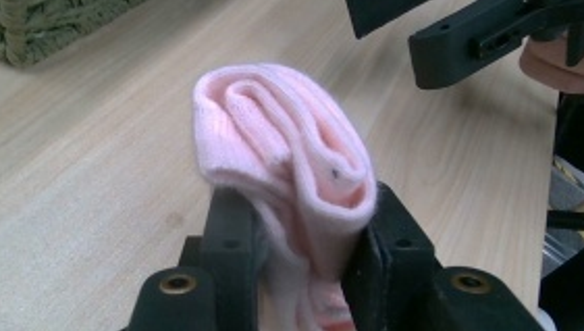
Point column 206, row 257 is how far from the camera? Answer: 7.5 cm
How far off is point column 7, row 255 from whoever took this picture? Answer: 12.3 cm
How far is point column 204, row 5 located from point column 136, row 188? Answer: 11.1 cm
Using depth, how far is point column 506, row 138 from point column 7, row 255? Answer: 26.5 cm
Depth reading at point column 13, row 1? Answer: 13.3 cm
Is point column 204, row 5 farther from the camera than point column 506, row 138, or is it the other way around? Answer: point column 506, row 138
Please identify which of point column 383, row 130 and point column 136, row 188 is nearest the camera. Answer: point column 136, row 188
